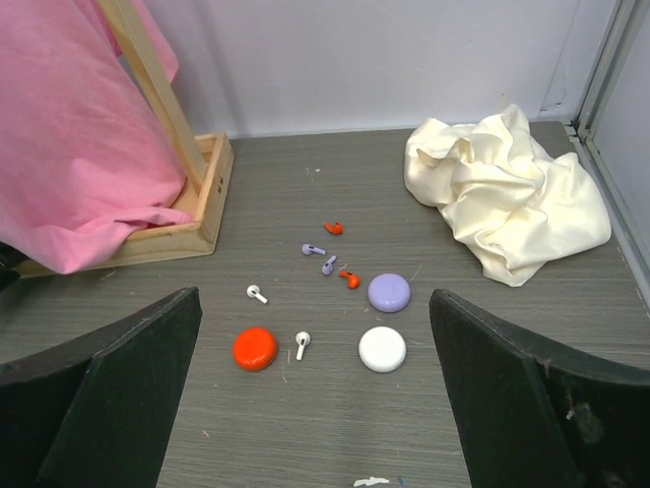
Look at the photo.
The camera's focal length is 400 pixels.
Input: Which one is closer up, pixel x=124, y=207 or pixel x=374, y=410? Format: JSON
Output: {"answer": "pixel x=374, y=410"}
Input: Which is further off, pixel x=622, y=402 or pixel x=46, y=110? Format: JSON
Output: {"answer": "pixel x=46, y=110"}
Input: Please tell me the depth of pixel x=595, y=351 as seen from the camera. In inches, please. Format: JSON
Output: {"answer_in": 15.6}
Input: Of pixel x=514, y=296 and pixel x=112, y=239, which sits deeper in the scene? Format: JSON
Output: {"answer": "pixel x=112, y=239"}
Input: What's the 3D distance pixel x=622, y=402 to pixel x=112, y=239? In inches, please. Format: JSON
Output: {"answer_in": 22.5}
